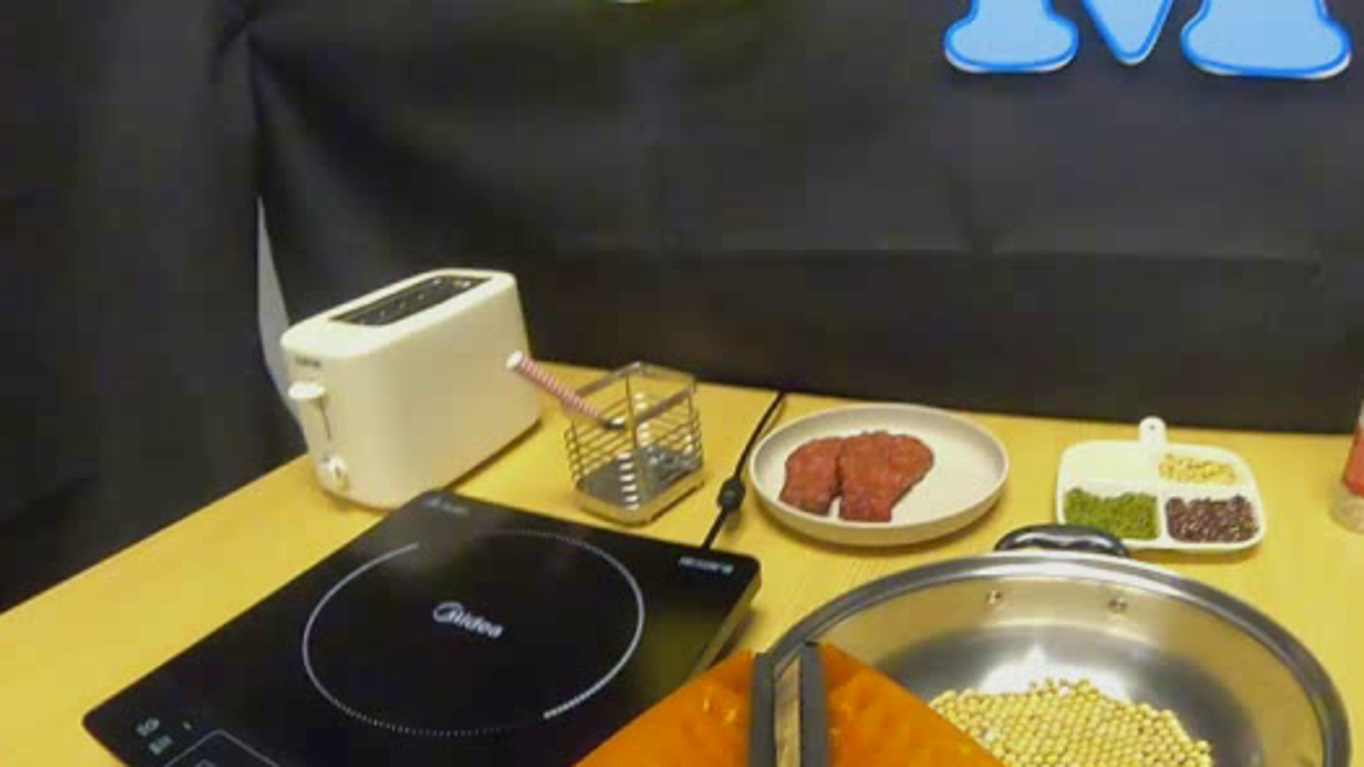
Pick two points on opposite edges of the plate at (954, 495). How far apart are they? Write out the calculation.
Physical span ~ 21.0 cm
Edges: (746, 474), (1006, 474)
Apparent span = 1006 - 746 = 260 px
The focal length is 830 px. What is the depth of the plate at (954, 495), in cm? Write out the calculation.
Distance = focal length * physical span / apparent span = 830 * 21.0 / 260 = 67.0 cm
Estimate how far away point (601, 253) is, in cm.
87.9
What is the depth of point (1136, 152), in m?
0.655
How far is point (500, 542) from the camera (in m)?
0.490
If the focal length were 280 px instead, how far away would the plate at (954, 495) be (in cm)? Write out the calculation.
Distance = focal length * physical span / apparent span = 280 * 21.0 / 260 = 22.6 cm
